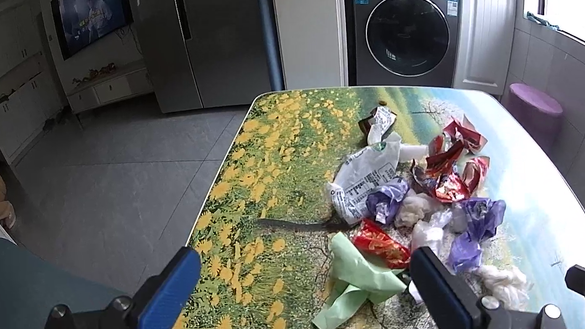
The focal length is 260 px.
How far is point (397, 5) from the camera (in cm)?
106.7
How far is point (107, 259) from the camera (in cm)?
81.9
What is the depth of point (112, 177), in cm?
124.2
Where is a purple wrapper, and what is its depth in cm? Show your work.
Pixel: (383, 202)
Edge pixels: (372, 191), (400, 205)
Size in the image = √((400 - 372)² + (205 - 191)²) = 31 px
True size ≈ 3.4 cm
Distance = focal length × true size / size in the image = 260 × 3.4 / 31 = 28.5 cm
